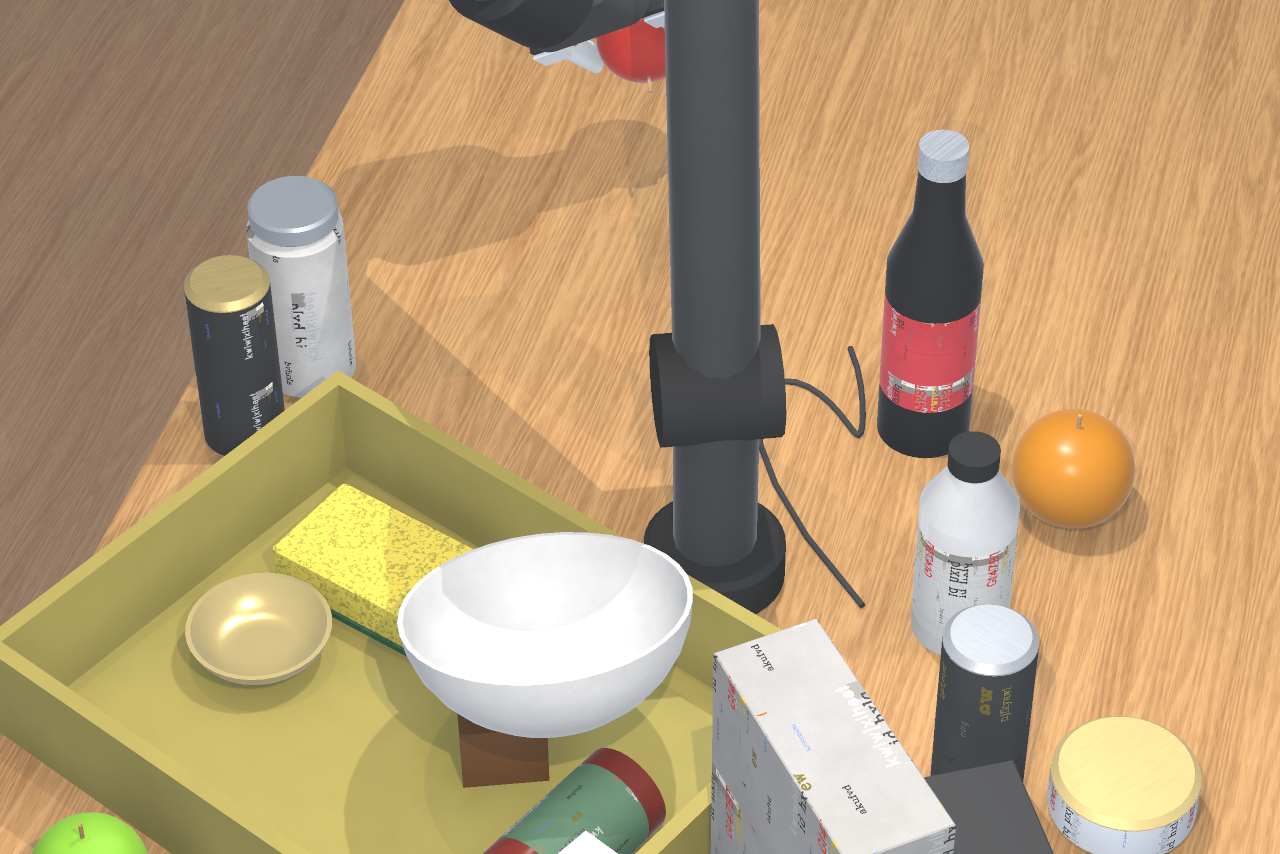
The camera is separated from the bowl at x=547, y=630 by 185 cm.
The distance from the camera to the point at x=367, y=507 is 195 cm.
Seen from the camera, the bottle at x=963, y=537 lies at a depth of 184 cm.
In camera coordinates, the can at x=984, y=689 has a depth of 173 cm.
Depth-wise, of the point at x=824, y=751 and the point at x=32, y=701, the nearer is the point at x=824, y=751.
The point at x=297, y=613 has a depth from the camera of 193 cm.
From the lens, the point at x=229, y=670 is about 190 cm away.
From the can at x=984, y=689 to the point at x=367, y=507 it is 43 cm.
